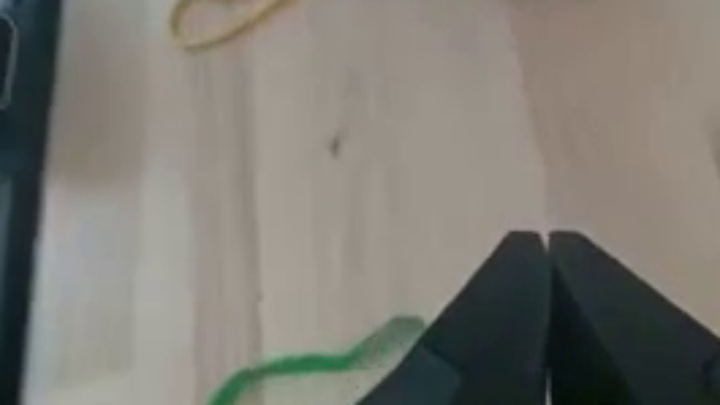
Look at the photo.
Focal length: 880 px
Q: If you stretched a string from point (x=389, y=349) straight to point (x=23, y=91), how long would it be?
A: About 7.5 inches
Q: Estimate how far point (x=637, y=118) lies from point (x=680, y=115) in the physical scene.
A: About 0.5 inches
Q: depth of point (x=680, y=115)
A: About 9.1 inches
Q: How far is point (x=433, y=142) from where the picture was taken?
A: About 10.5 inches
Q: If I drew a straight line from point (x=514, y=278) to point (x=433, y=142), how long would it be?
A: About 7.1 inches
